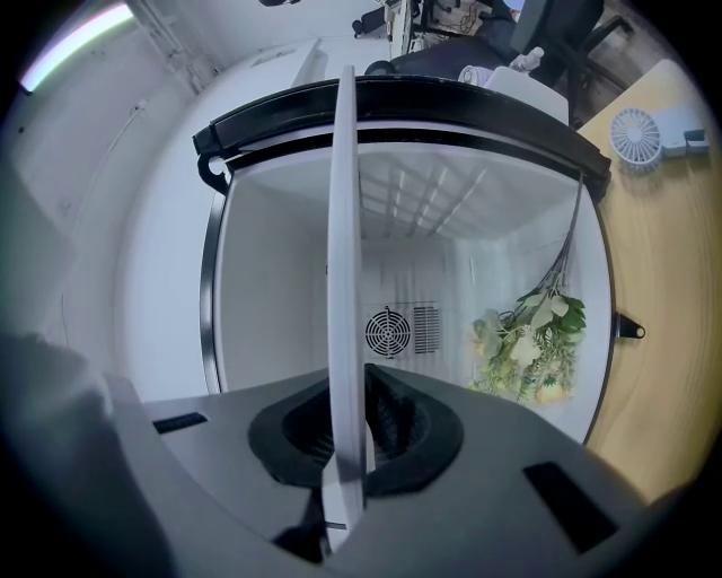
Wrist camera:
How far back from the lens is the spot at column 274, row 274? Estimated at 178 mm.
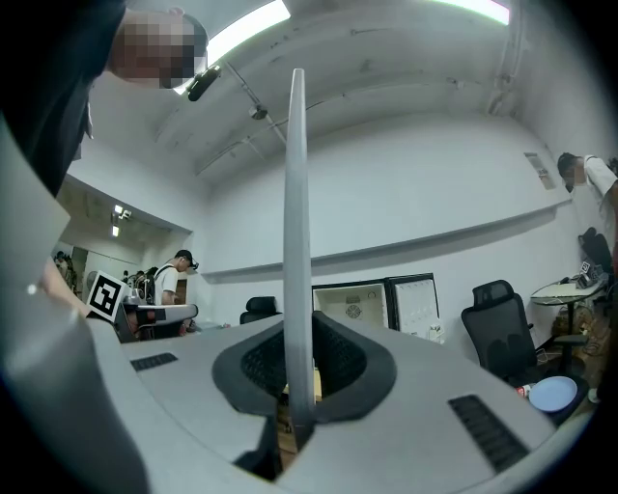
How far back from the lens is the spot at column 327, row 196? Estimated at 1339 mm.
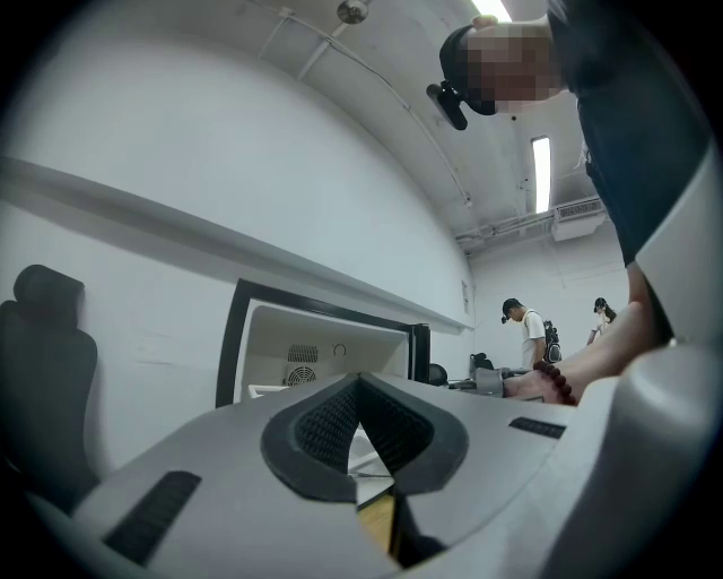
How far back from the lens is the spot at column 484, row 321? Estimated at 2545 mm.
